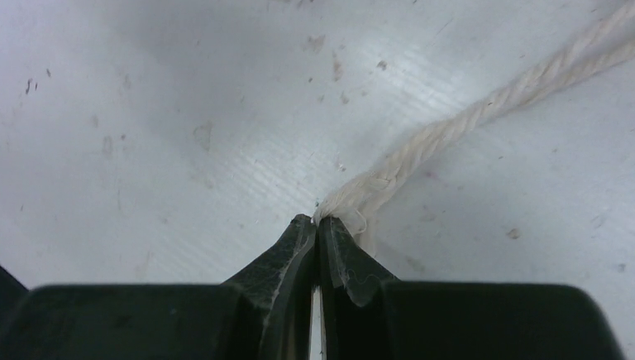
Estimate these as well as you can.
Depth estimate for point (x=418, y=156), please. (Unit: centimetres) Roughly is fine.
16
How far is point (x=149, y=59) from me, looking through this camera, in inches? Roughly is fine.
7
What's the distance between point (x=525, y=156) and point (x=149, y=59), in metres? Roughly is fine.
0.19
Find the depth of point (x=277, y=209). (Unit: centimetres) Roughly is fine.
18
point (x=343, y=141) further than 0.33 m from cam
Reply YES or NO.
NO
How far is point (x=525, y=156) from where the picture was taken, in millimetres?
151
